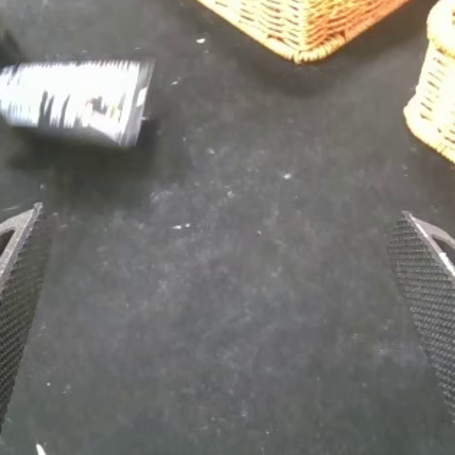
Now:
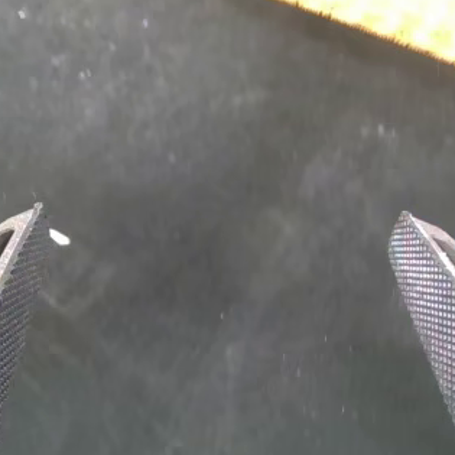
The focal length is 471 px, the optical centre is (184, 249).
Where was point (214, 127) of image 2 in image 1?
[327, 386]
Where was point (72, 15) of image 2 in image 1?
[200, 135]
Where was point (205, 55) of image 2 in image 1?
[356, 255]
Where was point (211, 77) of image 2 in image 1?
[352, 295]
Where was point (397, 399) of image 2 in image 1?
out of view
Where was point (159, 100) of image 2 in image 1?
[263, 304]
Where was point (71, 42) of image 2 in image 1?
[183, 174]
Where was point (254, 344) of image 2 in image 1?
out of view
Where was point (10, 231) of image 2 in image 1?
on the gripper
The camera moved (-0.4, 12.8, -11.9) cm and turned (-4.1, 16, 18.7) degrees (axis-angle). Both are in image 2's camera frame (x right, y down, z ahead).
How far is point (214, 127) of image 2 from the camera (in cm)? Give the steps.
Match in image 1: (327, 386)
Lens distortion: small
With the camera's turn undone = (327, 386) rotated by (4.1, -16, -18.7) degrees = (221, 316)
Parallax in y = 316 - 127 = 189 px
Pixels from centre = 316 - 249 = 67 px
Depth = (focal length × move down - pixels from centre × move ahead) / parallax = (471 × 12.8 - 67 × (-11.9)) / 189 = (6028.8 - (-797.3)) / 189 = 6826.1 / 189 = 36.1 cm
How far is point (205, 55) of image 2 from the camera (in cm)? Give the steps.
Match in image 1: (356, 255)
Lens distortion: small
With the camera's turn undone = (356, 255) rotated by (4.1, -16, -18.7) degrees = (208, 190)
Parallax in y = 190 - 55 = 135 px
Pixels from centre = 190 - 249 = -59 px
Depth = (focal length × move down - pixels from centre × move ahead) / parallax = (471 × 12.8 - (-59) × (-11.9)) / 135 = (6028.8 - 702.1) / 135 = 5326.7 / 135 = 39.5 cm
